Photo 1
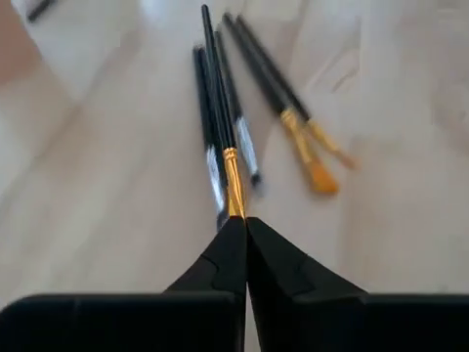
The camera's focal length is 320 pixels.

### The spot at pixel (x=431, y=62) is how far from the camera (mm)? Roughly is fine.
226 mm.

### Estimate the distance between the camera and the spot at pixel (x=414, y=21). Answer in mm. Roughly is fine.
255 mm.

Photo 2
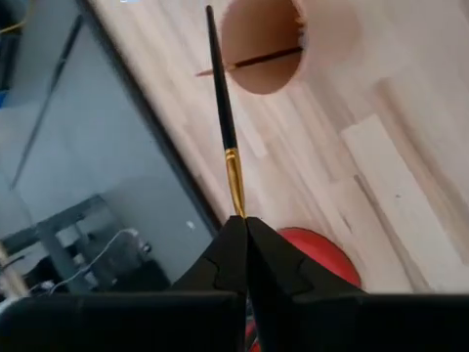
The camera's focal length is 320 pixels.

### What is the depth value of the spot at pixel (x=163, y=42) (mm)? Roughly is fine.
It's roughly 455 mm from the lens.

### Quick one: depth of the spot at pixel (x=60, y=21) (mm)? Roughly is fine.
Roughly 2052 mm.

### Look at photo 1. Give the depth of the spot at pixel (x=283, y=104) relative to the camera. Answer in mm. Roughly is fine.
About 203 mm from the camera.

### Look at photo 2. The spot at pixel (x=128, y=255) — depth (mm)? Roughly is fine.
About 2686 mm.

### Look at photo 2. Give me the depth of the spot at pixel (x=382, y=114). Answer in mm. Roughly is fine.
Maybe 320 mm.

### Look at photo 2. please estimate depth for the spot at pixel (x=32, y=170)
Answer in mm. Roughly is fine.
Looks like 3378 mm.

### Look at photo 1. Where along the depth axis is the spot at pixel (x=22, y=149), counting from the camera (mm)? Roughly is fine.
Somewhere near 195 mm.

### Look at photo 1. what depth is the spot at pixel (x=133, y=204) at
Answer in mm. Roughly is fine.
169 mm or so.

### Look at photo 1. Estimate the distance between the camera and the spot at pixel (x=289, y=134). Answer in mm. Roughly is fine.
I'd say 193 mm.

